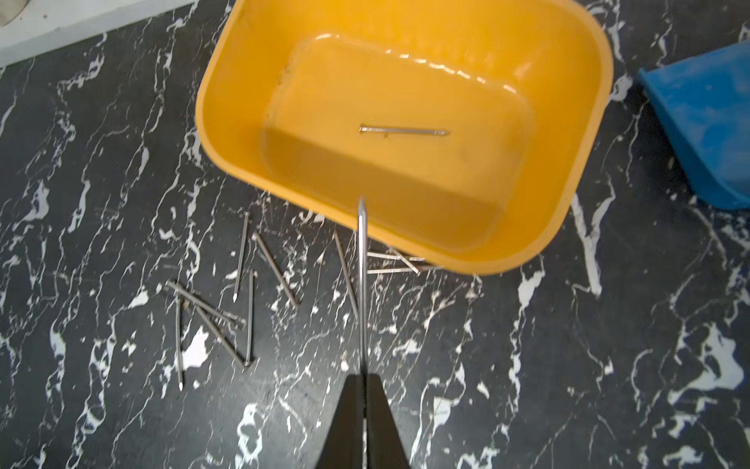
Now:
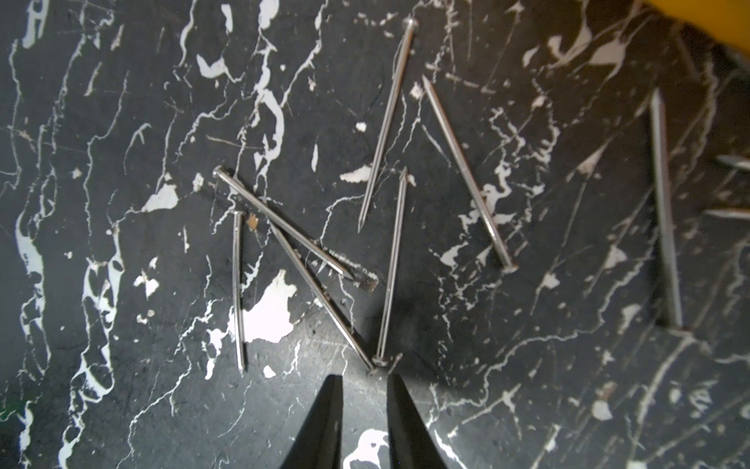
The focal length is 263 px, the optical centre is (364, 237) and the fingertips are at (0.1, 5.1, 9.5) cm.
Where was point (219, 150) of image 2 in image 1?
[169, 271]
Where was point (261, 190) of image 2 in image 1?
[190, 287]
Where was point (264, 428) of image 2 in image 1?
[194, 420]
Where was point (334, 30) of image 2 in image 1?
[219, 215]
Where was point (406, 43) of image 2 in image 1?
[245, 220]
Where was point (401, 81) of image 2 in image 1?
[246, 233]
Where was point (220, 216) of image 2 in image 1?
[169, 304]
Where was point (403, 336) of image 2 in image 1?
[259, 349]
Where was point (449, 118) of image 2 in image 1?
[266, 246]
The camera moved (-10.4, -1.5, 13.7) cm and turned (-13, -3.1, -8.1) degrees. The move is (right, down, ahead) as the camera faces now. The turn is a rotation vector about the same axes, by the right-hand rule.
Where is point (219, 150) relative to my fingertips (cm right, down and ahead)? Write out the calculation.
Match in image 1: (169, 271)
Lens distortion: small, but non-square pixels can throw off triangulation
Depth by eye ≈ 12.2 cm
Right of the camera ≈ -6.7 cm
Down from the camera ≈ -3.8 cm
From the fingertips = (right, down, depth) - fingertips = (-6.7, -3.8, 12.2) - (0.1, 5.1, 9.5) = (-6.8, -8.9, 2.7) cm
If I closed now, would that point be between the fingertips? no
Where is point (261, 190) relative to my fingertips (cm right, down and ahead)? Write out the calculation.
Match in image 1: (190, 287)
Lens distortion: small
With the camera's turn undone = (190, 287) rotated by (13, 3.1, 8.1) degrees = (210, 203)
Parallax in x = 210 - 261 = -51 px
Pixels from centre = 210 - 364 = -154 px
Depth = (focal length · move right - pixels from centre · move ahead) / parallax = (263 · (-10.4) - (-154) · 13.7) / (-51) = (-2735.2 - (-2109.8)) / (-51) = -625.4 / (-51) = 12.3 cm
Right of the camera = (x - centre x) · depth / focal length = (261 - 364) · 12.3 / 263 = -4.8 cm
Down from the camera = (y - centre y) · depth / focal length = (190 - 237) · 12.3 / 263 = -2.2 cm
From the fingertips = (right, down, depth) - fingertips = (-4.8, -2.2, 12.3) - (0.1, 5.1, 9.5) = (-4.9, -7.3, 2.8) cm
If I closed now, would that point be between the fingertips? no
